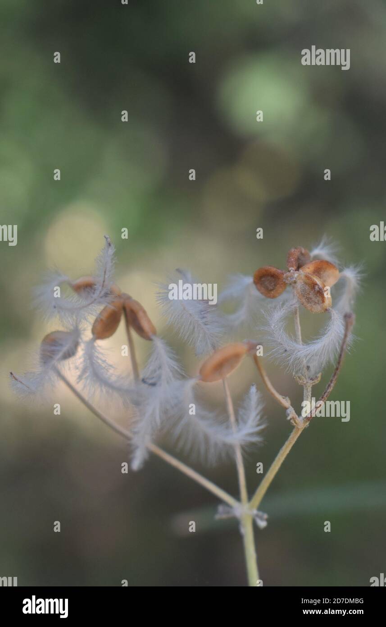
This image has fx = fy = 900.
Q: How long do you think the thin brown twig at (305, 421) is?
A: 2.7 centimetres end to end.
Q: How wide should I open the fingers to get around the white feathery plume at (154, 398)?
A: That'd be about 0.5 centimetres.
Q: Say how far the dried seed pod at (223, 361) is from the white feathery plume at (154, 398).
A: Around 1.0 centimetres, point to point.
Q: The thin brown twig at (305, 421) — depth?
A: Depth: 11.3 centimetres.
